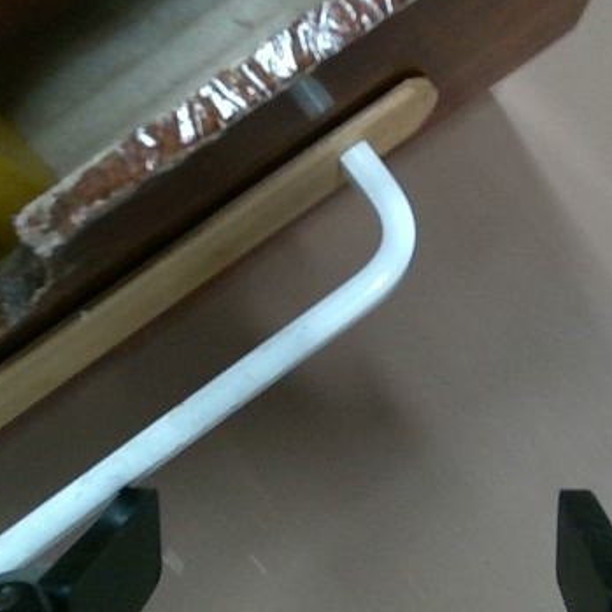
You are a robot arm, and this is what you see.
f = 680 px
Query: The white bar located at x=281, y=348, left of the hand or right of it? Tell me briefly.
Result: Measured against the claw, the white bar located at x=281, y=348 lies left.
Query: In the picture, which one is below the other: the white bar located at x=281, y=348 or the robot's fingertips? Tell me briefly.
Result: In the picture, the robot's fingertips are below the white bar located at x=281, y=348.
